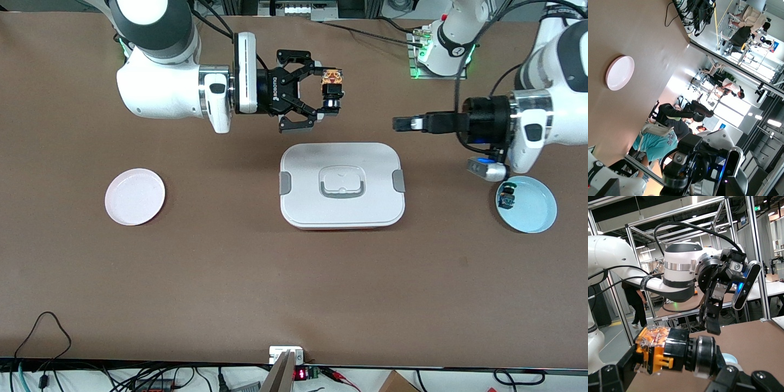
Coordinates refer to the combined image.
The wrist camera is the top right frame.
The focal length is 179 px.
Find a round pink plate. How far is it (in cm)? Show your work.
Location: (620, 73)
Opposite edges: (609, 89), (629, 56)
Apparent size = sqrt((629 - 609)**2 + (89 - 56)**2) = 39 px
Physical size ~ 18.5 cm
Depth = focal length * physical size / apparent size = 179 * 18.5 / 39 = 84.9 cm
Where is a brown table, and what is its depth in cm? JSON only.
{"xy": [592, 69], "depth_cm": 71.8}
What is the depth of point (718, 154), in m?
0.409
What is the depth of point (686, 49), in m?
1.576
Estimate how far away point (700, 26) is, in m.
1.452
